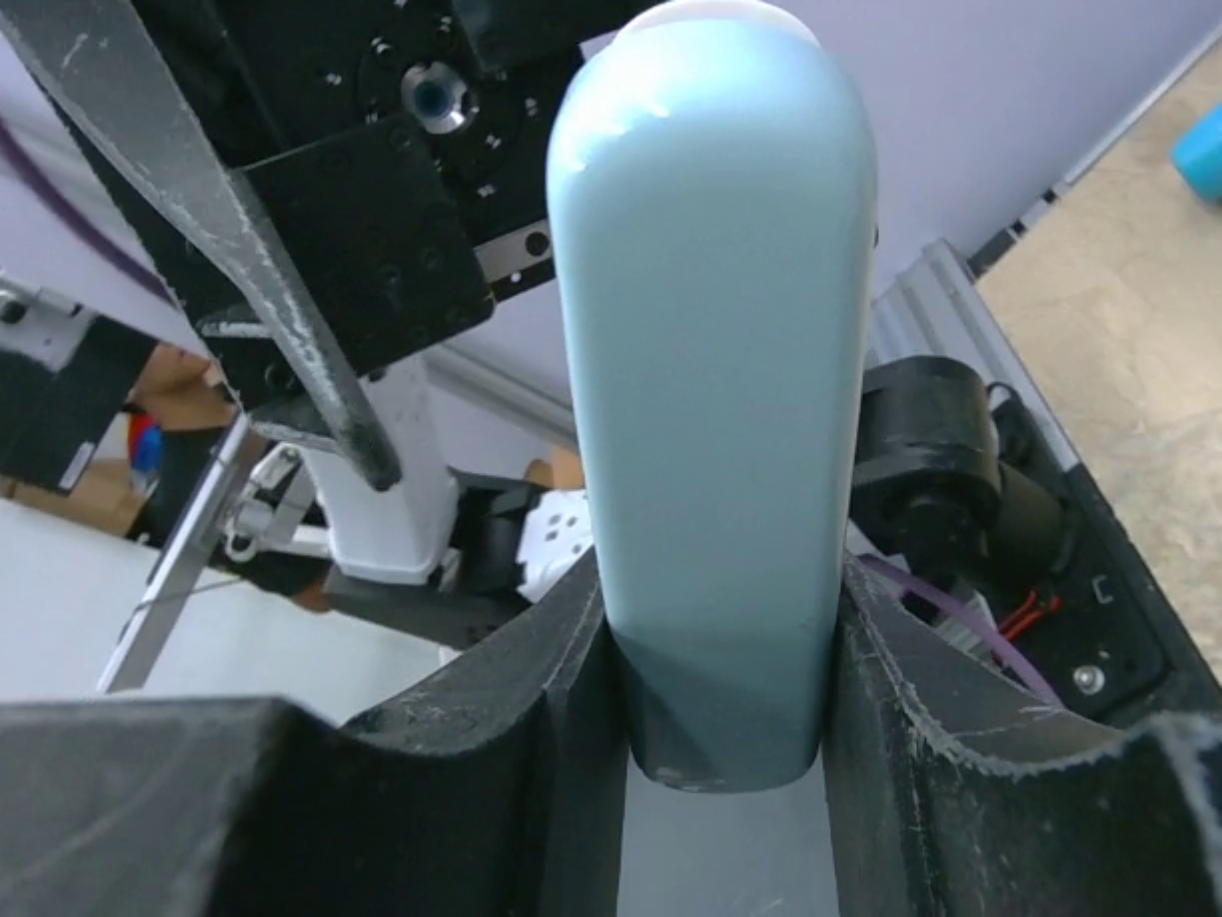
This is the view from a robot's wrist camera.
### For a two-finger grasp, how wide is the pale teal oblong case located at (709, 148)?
27 mm.

